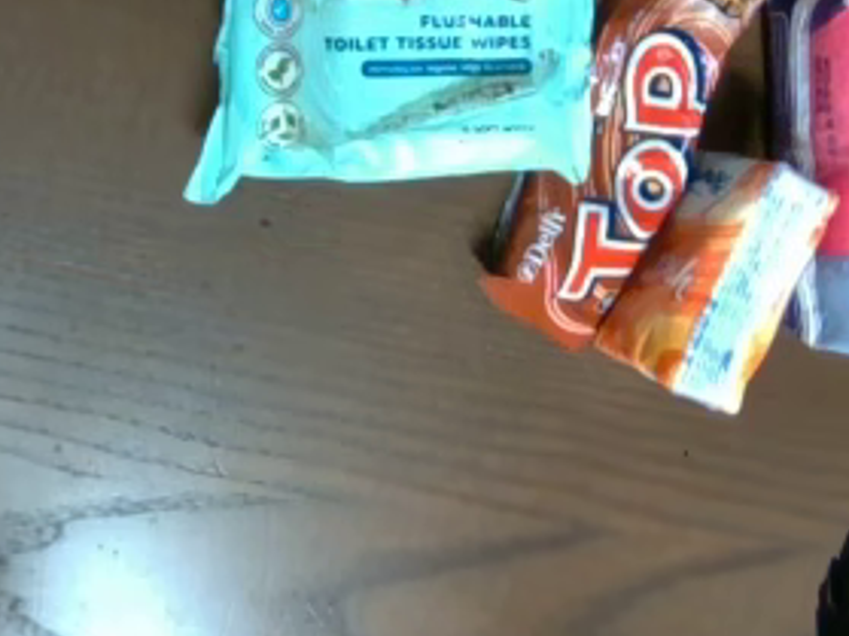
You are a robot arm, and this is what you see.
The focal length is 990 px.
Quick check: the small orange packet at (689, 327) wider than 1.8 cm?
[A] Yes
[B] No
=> [A] Yes
